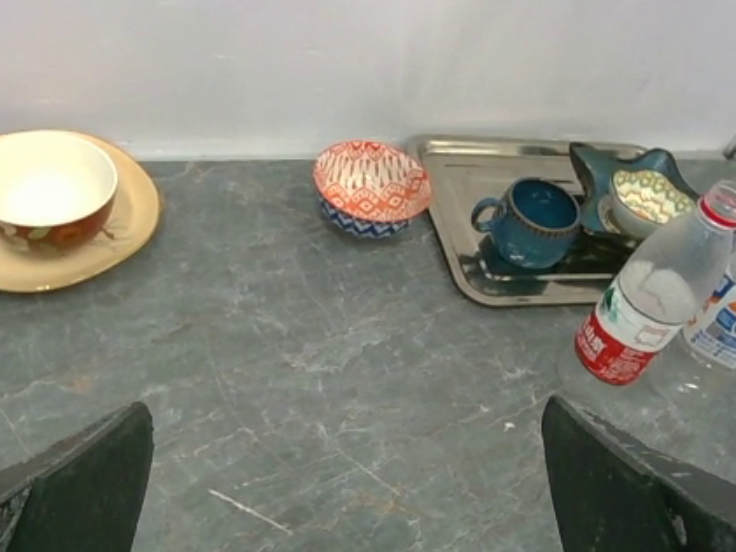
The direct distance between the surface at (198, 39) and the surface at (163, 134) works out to 110 millimeters.
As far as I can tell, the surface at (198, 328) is 579 millimeters from the camera.
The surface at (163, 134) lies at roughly 723 millimeters from the camera.
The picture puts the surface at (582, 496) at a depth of 124 millimeters.
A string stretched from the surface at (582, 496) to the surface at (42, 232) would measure 510 millimeters.
